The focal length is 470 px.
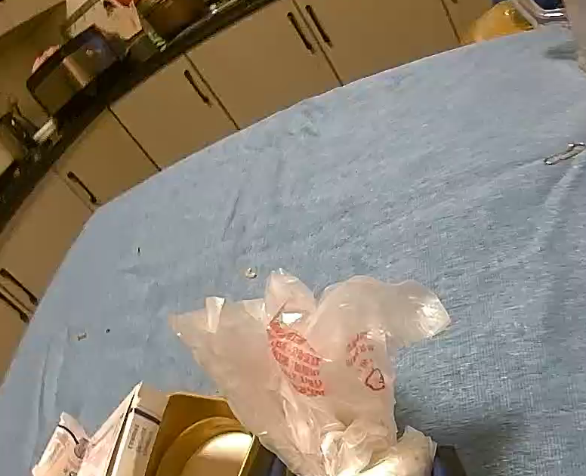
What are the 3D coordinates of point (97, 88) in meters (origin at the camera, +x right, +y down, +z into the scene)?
(-0.683, -0.543, 1.460)

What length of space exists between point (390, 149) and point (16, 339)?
1.04 m

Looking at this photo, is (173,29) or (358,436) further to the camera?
(173,29)

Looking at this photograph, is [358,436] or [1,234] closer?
[358,436]

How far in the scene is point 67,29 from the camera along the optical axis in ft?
6.04

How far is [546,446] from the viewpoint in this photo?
12.1 cm

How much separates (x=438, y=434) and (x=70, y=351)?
31.1 centimetres

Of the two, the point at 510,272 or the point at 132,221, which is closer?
the point at 510,272

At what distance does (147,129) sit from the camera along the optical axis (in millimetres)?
1541

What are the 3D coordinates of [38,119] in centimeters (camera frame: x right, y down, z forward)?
(-104.1, -53.0, 165.6)

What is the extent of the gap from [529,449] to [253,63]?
4.521 feet

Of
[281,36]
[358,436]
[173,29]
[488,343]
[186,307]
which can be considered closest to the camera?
[358,436]

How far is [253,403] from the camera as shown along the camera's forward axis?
10.0cm

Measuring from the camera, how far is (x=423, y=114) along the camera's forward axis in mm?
319

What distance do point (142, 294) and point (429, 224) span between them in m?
0.22

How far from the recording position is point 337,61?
51.30 inches

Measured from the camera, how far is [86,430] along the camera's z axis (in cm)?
25.8

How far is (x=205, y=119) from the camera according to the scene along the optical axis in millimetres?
1495

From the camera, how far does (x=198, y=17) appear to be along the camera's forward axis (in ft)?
5.31

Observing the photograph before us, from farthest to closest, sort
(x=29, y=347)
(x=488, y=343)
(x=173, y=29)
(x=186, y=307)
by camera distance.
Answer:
(x=173, y=29) > (x=29, y=347) > (x=186, y=307) > (x=488, y=343)

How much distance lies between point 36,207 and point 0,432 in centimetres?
97.2

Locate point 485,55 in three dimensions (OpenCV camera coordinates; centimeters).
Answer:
(15.6, -16.4, 35.2)

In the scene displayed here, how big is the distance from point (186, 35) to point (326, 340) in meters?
1.46
